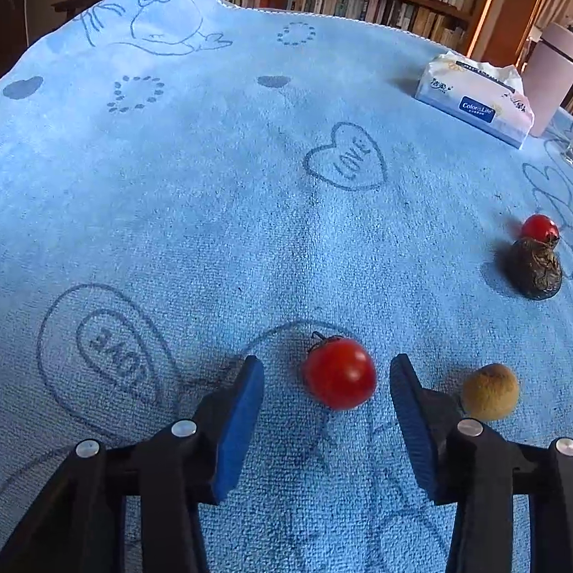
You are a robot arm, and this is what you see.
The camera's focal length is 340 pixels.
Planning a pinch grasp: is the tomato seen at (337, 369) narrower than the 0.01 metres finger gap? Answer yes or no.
No
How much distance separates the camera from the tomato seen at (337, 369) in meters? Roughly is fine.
0.11
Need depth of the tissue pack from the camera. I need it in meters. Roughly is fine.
0.28
